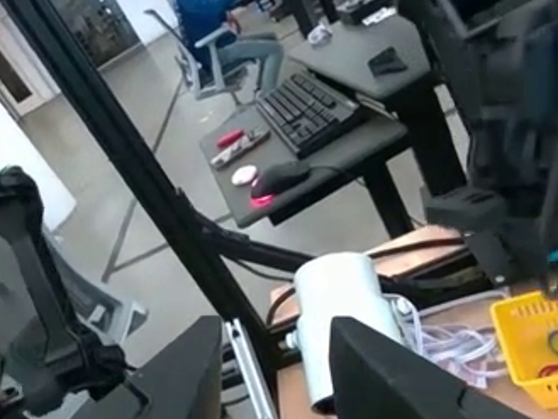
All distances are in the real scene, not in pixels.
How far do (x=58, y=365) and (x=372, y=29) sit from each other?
1007mm

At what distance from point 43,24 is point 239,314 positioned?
405 mm

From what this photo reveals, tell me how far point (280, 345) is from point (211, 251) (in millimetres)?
181

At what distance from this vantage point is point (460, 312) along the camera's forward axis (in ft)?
2.241

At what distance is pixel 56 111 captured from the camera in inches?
211.55

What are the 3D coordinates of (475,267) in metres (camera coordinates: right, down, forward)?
(0.247, 0.074, 0.723)

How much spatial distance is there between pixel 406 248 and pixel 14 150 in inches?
163.80

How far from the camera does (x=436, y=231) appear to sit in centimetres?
83.5

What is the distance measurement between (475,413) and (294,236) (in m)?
2.527

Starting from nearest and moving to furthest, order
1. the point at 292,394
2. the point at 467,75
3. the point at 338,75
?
the point at 467,75, the point at 292,394, the point at 338,75

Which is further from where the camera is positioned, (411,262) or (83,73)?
(411,262)

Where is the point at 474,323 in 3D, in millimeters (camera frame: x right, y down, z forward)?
(226, 134, 662)

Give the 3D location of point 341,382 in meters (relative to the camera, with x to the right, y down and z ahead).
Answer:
(0.011, 0.030, 0.095)

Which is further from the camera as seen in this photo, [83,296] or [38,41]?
[83,296]

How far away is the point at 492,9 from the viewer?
41.3cm

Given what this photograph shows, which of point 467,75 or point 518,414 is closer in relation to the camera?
point 518,414

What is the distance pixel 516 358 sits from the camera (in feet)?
1.875

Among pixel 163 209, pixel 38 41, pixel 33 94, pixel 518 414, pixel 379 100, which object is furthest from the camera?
pixel 33 94

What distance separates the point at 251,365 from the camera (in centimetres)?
68.8

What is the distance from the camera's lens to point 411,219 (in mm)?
1725

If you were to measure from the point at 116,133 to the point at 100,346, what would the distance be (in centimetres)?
35.0

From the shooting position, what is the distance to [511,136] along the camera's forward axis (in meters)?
0.408

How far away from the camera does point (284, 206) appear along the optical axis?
1.026 metres
